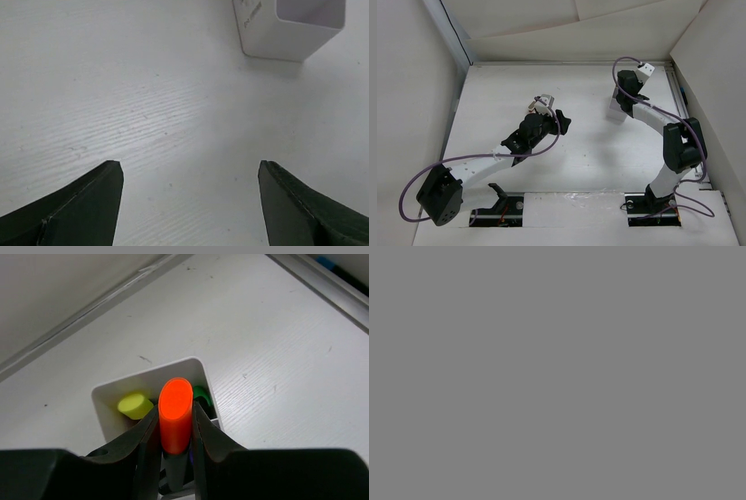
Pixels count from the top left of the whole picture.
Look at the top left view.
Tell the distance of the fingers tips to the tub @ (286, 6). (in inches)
12.5 inches
